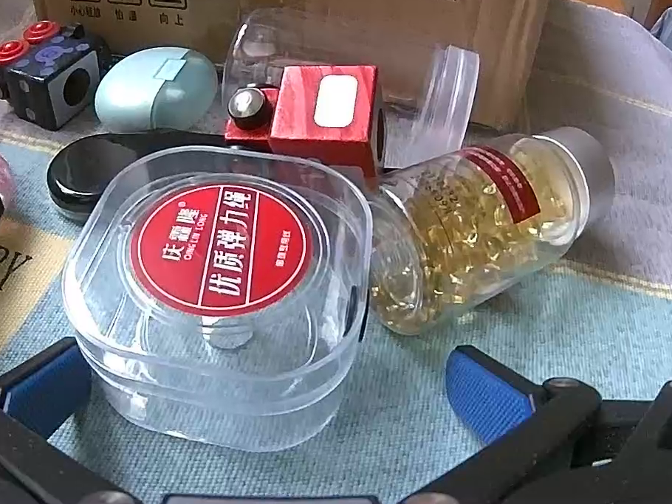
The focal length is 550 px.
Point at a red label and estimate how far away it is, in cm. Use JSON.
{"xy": [219, 290], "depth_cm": 12.2}
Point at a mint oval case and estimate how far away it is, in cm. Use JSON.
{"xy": [156, 91], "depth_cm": 21.3}
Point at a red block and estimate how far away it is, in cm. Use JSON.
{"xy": [312, 120], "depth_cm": 15.0}
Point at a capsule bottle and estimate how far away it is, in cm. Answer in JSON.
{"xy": [481, 231], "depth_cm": 14.1}
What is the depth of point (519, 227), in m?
0.142
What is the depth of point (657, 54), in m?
0.332
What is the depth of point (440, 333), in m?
0.160
